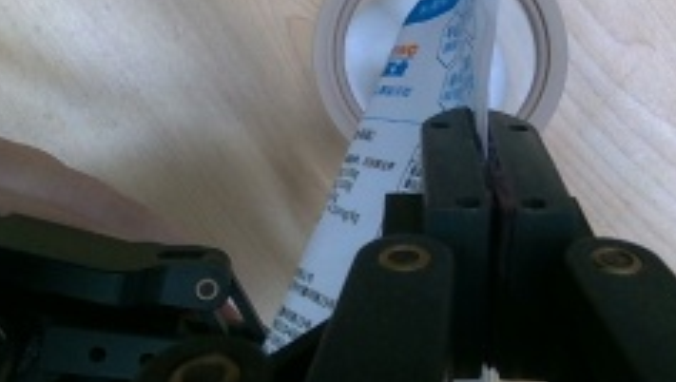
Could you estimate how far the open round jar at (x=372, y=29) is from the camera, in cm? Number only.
19.3
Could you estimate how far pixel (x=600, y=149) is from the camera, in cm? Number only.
27.5
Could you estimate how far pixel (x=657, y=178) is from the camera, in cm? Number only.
27.5
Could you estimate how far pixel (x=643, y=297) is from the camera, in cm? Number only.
6.5
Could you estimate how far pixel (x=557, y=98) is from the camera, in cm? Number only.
18.5
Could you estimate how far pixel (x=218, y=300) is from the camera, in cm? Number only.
13.0
